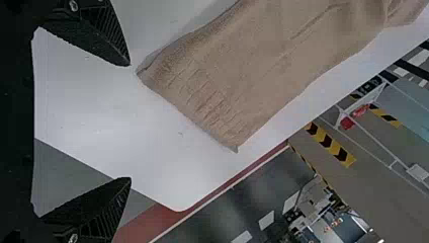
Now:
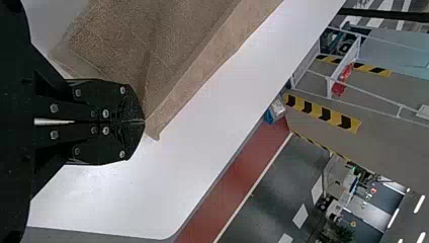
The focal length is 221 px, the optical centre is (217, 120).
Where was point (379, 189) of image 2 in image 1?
[346, 221]
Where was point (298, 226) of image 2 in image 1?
[261, 228]
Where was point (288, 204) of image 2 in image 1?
[261, 207]
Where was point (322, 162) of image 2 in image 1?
[304, 179]
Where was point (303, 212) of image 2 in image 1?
[270, 217]
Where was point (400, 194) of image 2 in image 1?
[362, 231]
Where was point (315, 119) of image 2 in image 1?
[315, 142]
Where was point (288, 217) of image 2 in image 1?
[256, 217]
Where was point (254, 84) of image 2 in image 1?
[290, 118]
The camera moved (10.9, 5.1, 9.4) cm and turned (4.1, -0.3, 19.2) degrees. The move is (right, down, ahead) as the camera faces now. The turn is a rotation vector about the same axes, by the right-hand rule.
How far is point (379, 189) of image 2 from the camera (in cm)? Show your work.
In image 1: (346, 221)
Lens distortion: small
Without the rotation = (346, 221) rotated by (-4.1, 0.3, -19.2) degrees = (381, 190)
Shift in x = 381 - 379 = 2 px, too small to triangulate
Depth: about 895.8 cm
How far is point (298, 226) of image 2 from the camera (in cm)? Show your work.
In image 1: (261, 228)
Lens distortion: small
Without the rotation = (261, 228) rotated by (-4.1, 0.3, -19.2) degrees = (301, 226)
Shift in x = 301 - 298 = 3 px, too small to triangulate
Depth: about 639.1 cm
